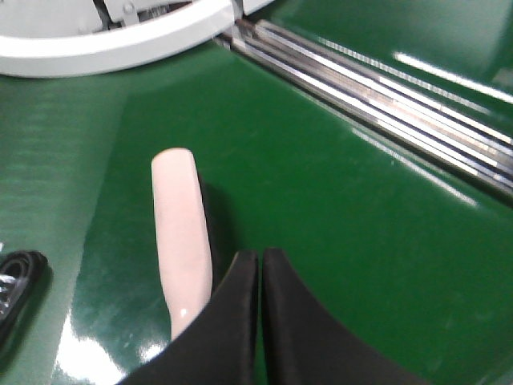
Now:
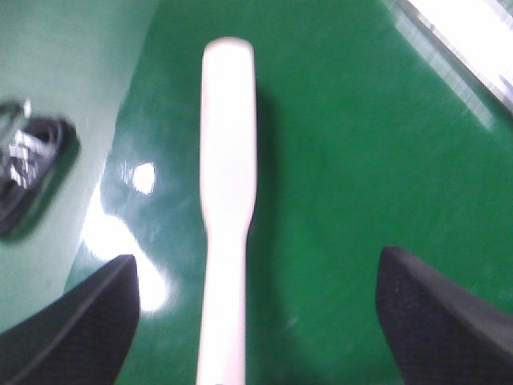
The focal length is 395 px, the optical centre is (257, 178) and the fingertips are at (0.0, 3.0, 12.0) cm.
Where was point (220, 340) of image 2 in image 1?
out of view
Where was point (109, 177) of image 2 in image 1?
[80, 298]
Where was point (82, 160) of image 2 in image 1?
[53, 287]
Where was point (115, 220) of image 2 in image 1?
[88, 338]
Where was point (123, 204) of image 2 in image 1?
[95, 320]
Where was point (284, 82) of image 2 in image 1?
[231, 176]
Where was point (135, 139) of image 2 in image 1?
[102, 258]
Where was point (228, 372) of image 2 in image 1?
out of view
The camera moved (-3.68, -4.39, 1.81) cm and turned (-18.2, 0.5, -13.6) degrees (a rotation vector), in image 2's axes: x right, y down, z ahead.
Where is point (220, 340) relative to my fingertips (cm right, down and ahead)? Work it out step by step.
Same point in image 1: out of view, so can't triangulate
Estimated depth ~ 20.6 cm
Right of the camera = (x - centre x) * depth / focal length = (220 - 257) * 20.6 / 395 = -1.9 cm
Down from the camera = (y - centre y) * depth / focal length = (340 - 178) * 20.6 / 395 = 8.4 cm
From the fingertips = (right, down, depth) - fingertips = (-1.9, 8.4, 20.6) - (0.0, 3.0, 12.0) = (-1.9, 5.4, 8.6) cm
Between the fingers? no
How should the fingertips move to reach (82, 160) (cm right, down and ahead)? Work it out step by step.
Same point in image 1: (53, 287)
Lens distortion: small
With the camera's turn undone = (53, 287) rotated by (18.2, -0.5, 13.6) degrees = (47, 110)
Shift in y = 110 - 160 = -50 px
Pixels from centre = 110 - 178 = -68 px
Depth = (focal length * move down - pixels from centre * move ahead) / shift = (395 * (-4.39) - (-68) * 1.81) / (-50) = (-1734.05 - (-123.08)) / (-50) = -1610.97 / (-50) = 32.2 cm
Right of the camera = (x - centre x) * depth / focal length = (82 - 257) * 32.2 / 395 = -14.3 cm
Down from the camera = (y - centre y) * depth / focal length = (160 - 178) * 32.2 / 395 = -1.5 cm
From the fingertips = (right, down, depth) - fingertips = (-14.3, -1.5, 32.2) - (0.0, 3.0, 12.0) = (-14.3, -4.5, 20.2) cm
Between the fingers? no
